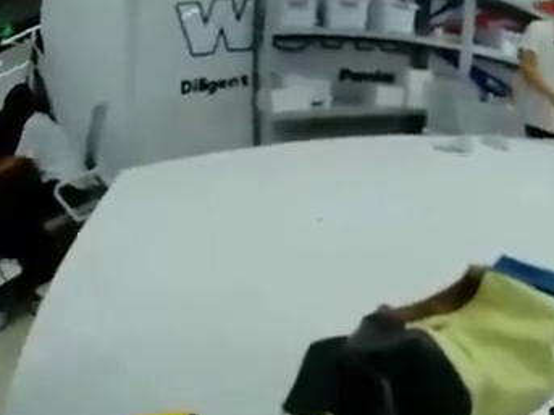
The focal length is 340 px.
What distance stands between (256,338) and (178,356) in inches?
3.40

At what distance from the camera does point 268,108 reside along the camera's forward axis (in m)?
2.090

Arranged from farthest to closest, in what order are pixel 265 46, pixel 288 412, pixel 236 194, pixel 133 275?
1. pixel 265 46
2. pixel 236 194
3. pixel 133 275
4. pixel 288 412

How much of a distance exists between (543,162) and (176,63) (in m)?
2.441

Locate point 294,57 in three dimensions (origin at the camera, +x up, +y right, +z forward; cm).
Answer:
(121.0, 8.1, 259.3)

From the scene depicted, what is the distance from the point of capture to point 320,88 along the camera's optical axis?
2375 mm

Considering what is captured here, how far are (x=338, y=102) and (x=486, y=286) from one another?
269.0cm

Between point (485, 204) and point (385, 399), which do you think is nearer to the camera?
point (385, 399)

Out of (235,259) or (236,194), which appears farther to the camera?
(236,194)

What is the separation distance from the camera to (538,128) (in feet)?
4.707

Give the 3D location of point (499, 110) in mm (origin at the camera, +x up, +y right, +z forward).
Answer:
(508, 1017, 1343)

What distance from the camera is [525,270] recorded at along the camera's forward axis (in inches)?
14.54

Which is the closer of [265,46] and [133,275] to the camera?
[133,275]

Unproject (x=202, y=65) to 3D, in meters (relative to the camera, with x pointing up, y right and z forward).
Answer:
(1.090, -0.622, 2.463)

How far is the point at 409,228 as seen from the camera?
0.531m

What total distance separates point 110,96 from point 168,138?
1.957 ft

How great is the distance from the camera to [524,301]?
0.261 m

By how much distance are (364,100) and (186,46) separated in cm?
152.1

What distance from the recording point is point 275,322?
0.360 metres

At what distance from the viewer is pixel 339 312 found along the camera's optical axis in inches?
14.28

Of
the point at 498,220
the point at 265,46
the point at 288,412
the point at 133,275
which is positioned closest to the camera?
the point at 288,412

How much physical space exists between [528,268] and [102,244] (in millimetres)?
706

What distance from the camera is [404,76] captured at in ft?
7.673
